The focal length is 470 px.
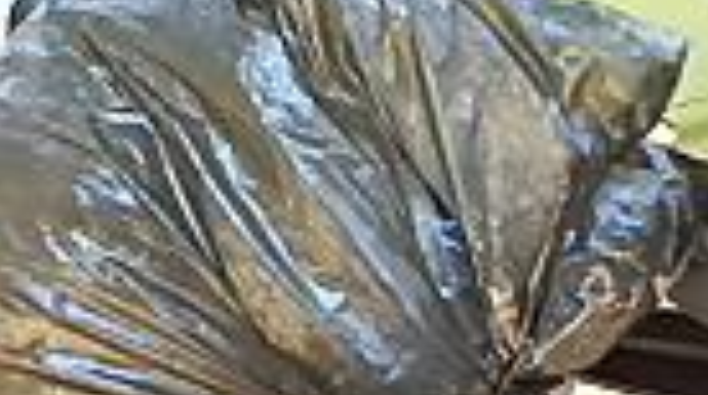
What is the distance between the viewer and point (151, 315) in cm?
12.0

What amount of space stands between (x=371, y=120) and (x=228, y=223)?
0.049m

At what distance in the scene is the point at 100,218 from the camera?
0.126m

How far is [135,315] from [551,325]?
10.9cm

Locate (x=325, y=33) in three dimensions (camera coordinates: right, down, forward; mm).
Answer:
(-8, -48, 137)

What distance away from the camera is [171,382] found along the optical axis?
0.119 metres

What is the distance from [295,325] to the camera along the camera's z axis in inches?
4.73

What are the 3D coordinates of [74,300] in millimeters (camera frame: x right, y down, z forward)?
(-74, 27, 120)

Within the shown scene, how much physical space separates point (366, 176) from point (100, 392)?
91 millimetres

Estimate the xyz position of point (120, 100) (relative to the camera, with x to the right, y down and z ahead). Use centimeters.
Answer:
(-6.9, -2.9, 13.7)

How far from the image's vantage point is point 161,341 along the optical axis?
0.391 ft

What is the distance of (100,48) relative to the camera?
0.143 m

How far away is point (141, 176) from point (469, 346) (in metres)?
0.100

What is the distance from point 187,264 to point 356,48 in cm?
7.6

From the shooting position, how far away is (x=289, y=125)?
0.429 ft

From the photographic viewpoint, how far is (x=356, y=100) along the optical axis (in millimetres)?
133

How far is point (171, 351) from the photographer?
119 millimetres

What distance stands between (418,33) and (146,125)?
0.270 ft
